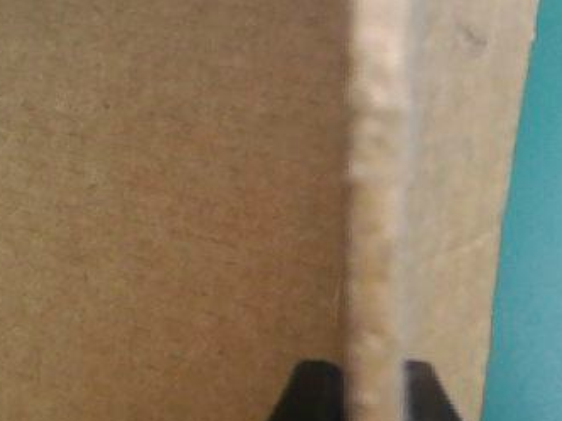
Say the depth of the point at (400, 393). Use centimeters. Round it. Leave out the unit.
=> 10
How far does the point at (552, 207) lie from the point of view of this shot (centimeters)? Round it. Leave out the unit.
=> 43
How far is the point at (400, 393) located from the point at (518, 212) (centimeters)? Round it. Leave out the unit.
=> 35
At what distance from the camera does the point at (523, 323) appear (centimeters)? Round it. Leave out the unit.
=> 41
Can you tell how far the point at (550, 131) is from the camera (centimeters)? Round it. Leave out the unit.
=> 45
Is the point at (559, 191) less than 30 cm out from the lens? Yes or no?
=> No.
What depth would a depth sensor at the camera report for the point at (518, 212) (centimeters)? Round it. Leave out the unit.
=> 43
